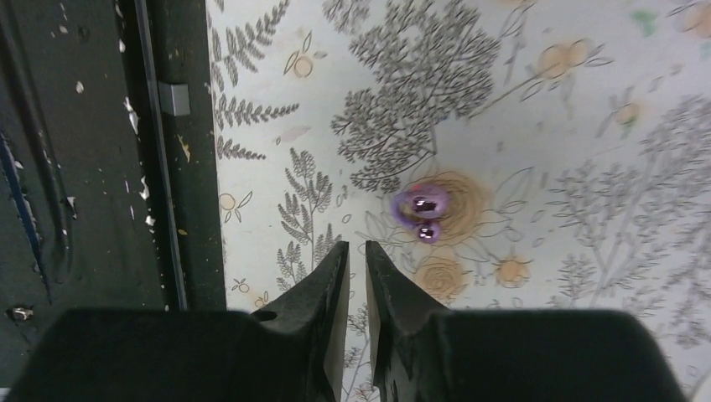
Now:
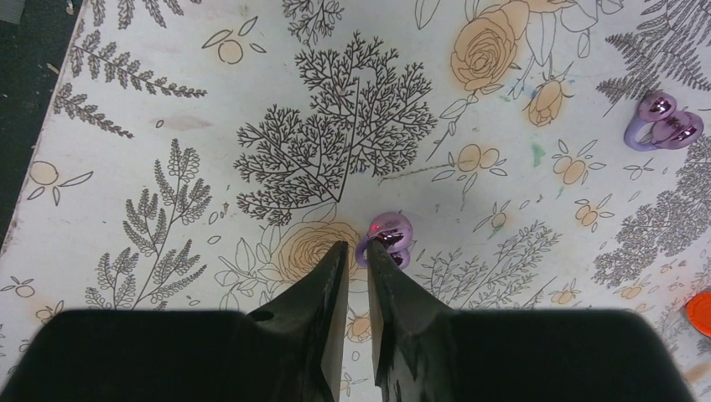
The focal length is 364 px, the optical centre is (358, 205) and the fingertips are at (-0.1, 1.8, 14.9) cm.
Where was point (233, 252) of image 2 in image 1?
[364, 225]
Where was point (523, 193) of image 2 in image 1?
[648, 72]
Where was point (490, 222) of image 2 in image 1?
[615, 120]
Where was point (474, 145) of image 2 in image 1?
[554, 46]
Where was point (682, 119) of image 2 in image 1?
out of view
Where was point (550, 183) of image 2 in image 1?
[682, 46]
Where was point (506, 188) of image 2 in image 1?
[620, 75]
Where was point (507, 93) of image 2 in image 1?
out of view
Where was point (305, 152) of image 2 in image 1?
[388, 120]
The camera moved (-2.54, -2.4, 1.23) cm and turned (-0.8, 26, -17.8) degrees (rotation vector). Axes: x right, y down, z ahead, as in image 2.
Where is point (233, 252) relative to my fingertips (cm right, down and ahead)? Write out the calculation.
Same point in image 1: (364, 225)
Lens distortion: small
Without the rotation = (364, 225) rotated by (0.8, -26, 17.8) degrees = (184, 195)
Parallax in y = 195 - 252 = -57 px
Pixels from centre = 195 - 205 = -10 px
Depth = (focal length × move down - pixels from centre × move ahead) / parallax = (364 × (-2.4) - (-10) × 1.23) / (-57) = (-873.6 - (-12.3)) / (-57) = -861.3 / (-57) = 15.1 cm
Right of the camera = (x - centre x) × depth / focal length = (233 - 358) × 15.1 / 364 = -5.2 cm
Down from the camera = (y - centre y) × depth / focal length = (252 - 205) × 15.1 / 364 = 1.9 cm
From the fingertips = (right, down, depth) - fingertips = (-5.2, 1.9, 15.1) - (-0.1, 1.8, 14.9) = (-5.1, 0.1, 0.2) cm
Would closing now pinch that exact spot? no
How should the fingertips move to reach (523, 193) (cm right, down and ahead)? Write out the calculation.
Same point in image 1: (648, 72)
Lens distortion: small
Without the rotation = (648, 72) rotated by (0.8, -26, 17.8) degrees = (461, 148)
Parallax in x = 461 - 523 = -62 px
Pixels from centre = 461 - 358 = 103 px
Depth = (focal length × move right - pixels from centre × move ahead) / parallax = (364 × (-2.54) - 103 × 1.23) / (-62) = (-924.56 - 126.69) / (-62) = -1051.25 / (-62) = 17.0 cm
Right of the camera = (x - centre x) × depth / focal length = (523 - 358) × 17.0 / 364 = 7.7 cm
Down from the camera = (y - centre y) × depth / focal length = (193 - 205) × 17.0 / 364 = -0.6 cm
From the fingertips = (right, down, depth) - fingertips = (7.7, -0.6, 17.0) - (-0.1, 1.8, 14.9) = (7.8, -2.4, 2.1) cm
Would closing now pinch that exact spot? no
